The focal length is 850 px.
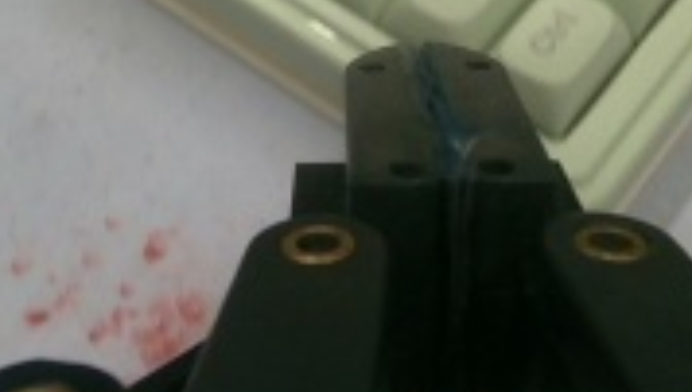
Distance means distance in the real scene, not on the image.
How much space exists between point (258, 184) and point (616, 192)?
0.216ft

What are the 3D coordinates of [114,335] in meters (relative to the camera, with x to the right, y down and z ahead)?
(-0.041, 0.025, 0.153)

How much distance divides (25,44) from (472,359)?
0.446ft

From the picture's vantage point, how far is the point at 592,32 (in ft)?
0.43

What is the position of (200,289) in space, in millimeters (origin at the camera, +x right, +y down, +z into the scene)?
(-26, 17, 154)

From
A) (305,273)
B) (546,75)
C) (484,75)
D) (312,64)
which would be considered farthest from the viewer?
(312,64)

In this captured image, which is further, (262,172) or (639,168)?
(262,172)

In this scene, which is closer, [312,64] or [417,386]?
[417,386]

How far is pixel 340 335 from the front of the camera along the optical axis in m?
0.07

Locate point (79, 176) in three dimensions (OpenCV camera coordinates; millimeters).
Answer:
(-52, -4, 168)

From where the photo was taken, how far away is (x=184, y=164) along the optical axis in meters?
0.17

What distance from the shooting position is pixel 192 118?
6.68 inches

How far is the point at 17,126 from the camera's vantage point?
17.5cm

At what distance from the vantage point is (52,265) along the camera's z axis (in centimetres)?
16.1

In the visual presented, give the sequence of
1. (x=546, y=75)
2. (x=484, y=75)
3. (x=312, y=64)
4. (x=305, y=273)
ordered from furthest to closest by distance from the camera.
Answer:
(x=312, y=64)
(x=546, y=75)
(x=484, y=75)
(x=305, y=273)

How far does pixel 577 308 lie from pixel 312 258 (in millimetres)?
23

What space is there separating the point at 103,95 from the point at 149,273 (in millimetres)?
42

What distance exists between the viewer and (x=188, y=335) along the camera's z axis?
151mm

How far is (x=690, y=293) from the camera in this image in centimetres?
7.0

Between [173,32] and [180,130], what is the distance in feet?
0.08

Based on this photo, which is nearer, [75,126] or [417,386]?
[417,386]

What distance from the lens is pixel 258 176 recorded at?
0.16 meters

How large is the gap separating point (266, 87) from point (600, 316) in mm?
113
